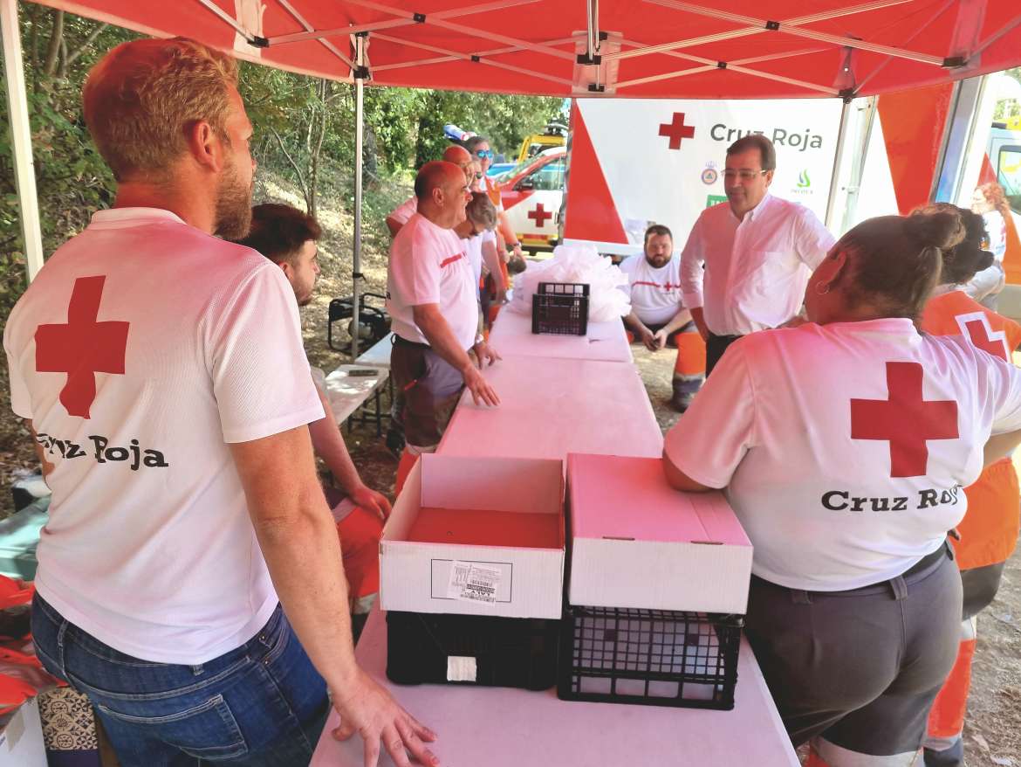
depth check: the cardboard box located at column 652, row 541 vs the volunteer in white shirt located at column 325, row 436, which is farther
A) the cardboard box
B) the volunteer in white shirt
B)
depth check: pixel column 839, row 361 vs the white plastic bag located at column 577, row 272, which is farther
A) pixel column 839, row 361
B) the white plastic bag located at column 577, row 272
B)
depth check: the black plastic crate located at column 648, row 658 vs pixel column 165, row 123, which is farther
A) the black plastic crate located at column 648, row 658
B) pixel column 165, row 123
A)
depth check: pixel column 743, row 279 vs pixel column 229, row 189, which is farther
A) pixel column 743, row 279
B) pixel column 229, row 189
A)
